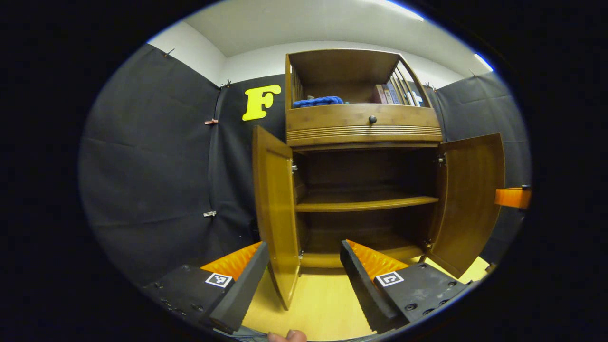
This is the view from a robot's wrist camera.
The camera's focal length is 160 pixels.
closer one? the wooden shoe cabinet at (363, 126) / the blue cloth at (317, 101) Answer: the wooden shoe cabinet
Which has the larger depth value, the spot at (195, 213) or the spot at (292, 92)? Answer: the spot at (195, 213)
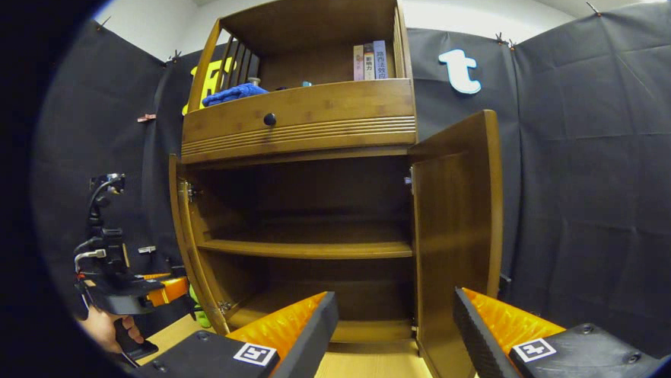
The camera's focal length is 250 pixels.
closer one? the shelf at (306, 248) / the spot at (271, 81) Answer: the shelf at (306, 248)
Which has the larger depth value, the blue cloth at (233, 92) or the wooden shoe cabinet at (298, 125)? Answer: the blue cloth
